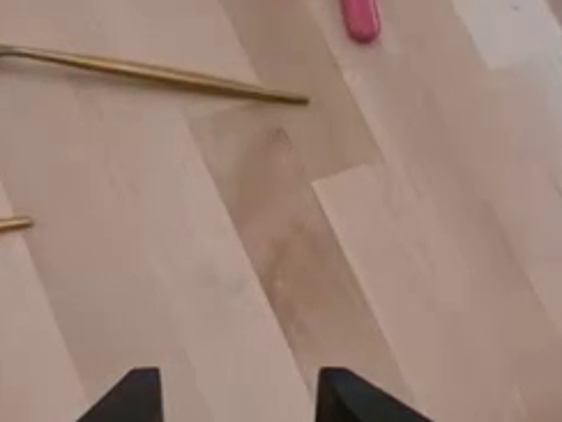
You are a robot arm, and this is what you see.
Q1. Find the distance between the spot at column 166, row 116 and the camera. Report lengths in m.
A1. Around 0.359 meters.

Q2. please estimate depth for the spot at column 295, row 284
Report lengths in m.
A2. Around 0.349 meters.

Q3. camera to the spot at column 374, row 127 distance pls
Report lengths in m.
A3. Around 0.404 meters.

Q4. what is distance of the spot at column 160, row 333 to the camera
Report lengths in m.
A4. Around 0.314 meters.

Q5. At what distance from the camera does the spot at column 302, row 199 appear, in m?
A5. Around 0.370 meters.

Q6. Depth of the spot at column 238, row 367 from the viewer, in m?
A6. Around 0.322 meters.

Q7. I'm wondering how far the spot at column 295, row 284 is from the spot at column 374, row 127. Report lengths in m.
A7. Around 0.102 meters.

